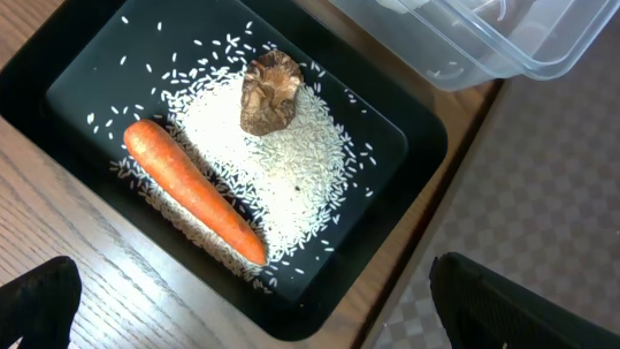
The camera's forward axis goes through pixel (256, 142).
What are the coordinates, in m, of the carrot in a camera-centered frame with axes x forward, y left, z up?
(0.253, 0.068, -0.006)
